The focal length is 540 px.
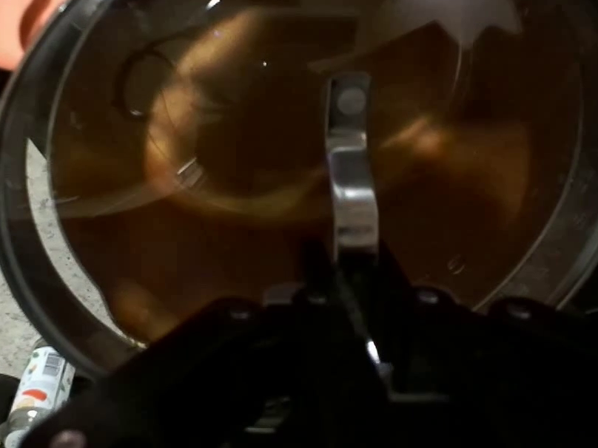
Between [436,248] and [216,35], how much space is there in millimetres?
123

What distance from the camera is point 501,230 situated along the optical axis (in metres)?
0.227

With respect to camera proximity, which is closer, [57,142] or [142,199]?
[57,142]

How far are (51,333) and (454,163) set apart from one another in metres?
0.172

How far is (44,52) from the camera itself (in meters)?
0.157

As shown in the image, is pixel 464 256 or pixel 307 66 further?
pixel 464 256

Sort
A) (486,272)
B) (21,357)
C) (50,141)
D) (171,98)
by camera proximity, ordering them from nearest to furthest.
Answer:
(50,141), (171,98), (486,272), (21,357)

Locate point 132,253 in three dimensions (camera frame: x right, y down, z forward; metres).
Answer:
(-0.070, 0.012, 0.222)

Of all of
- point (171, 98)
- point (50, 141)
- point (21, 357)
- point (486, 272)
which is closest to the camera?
point (50, 141)

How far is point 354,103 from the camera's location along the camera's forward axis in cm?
16.1

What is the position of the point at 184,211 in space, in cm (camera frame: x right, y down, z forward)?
(-5.0, -0.5, 23.3)

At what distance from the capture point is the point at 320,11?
7.56 inches

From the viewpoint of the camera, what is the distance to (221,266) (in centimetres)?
23.6

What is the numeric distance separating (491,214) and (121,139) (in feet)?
0.494

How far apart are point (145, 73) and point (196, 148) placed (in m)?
0.041

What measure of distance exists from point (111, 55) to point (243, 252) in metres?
0.101

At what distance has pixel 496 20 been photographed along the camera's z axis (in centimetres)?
19.4

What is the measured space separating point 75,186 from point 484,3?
6.26 inches

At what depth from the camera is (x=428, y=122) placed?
0.743 ft

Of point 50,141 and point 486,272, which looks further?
point 486,272

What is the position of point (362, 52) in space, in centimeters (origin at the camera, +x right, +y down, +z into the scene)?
(2.3, -6.4, 20.5)

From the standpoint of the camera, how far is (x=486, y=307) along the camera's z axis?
223mm

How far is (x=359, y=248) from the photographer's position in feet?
0.503
